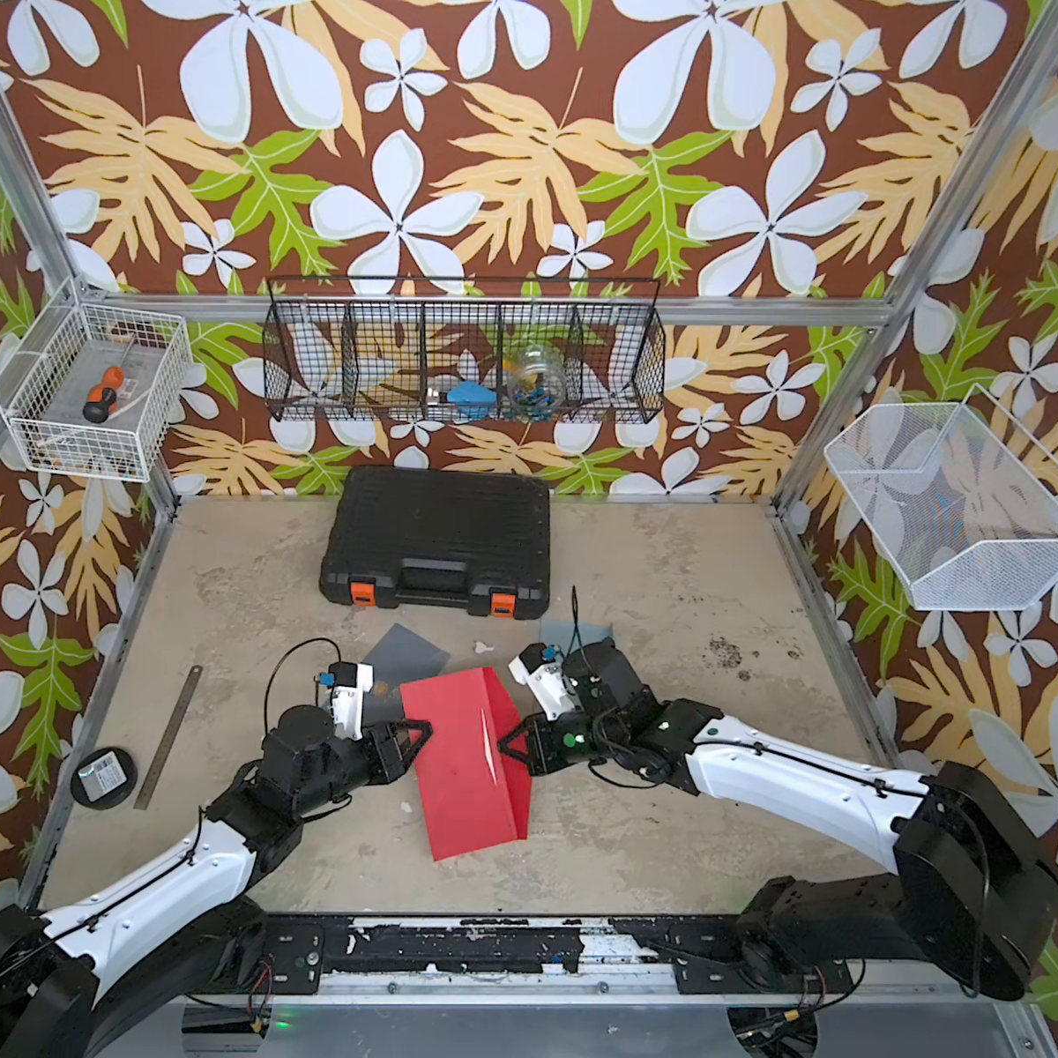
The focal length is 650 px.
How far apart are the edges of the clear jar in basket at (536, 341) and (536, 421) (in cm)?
11.8
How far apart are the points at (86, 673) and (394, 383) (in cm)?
67.3
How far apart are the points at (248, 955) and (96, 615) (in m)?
0.606
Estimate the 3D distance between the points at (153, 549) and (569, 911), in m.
0.940
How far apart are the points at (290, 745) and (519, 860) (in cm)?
38.0
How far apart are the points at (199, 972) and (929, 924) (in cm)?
60.4
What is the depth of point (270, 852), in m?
0.621
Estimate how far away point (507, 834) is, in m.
0.815
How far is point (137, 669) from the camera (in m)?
1.020
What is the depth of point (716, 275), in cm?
92.5
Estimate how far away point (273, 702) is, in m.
0.971
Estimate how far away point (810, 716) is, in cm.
96.0
